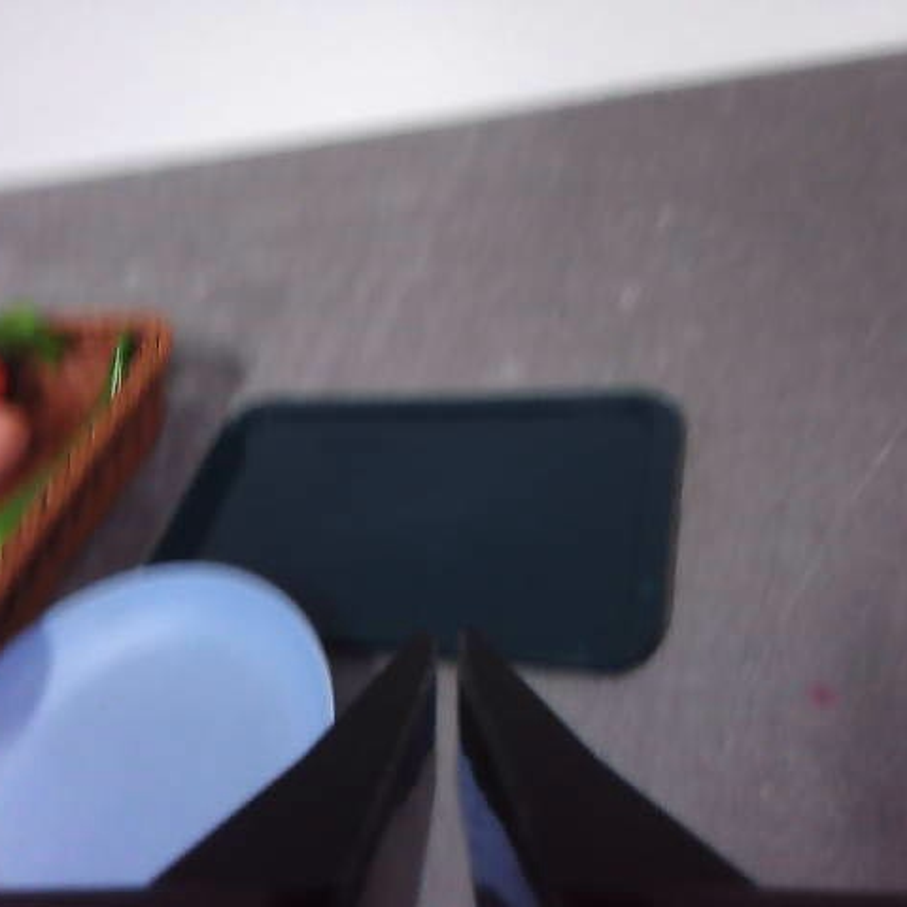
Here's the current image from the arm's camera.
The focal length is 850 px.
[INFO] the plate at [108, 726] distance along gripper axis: 8.7 inches
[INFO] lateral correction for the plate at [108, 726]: left
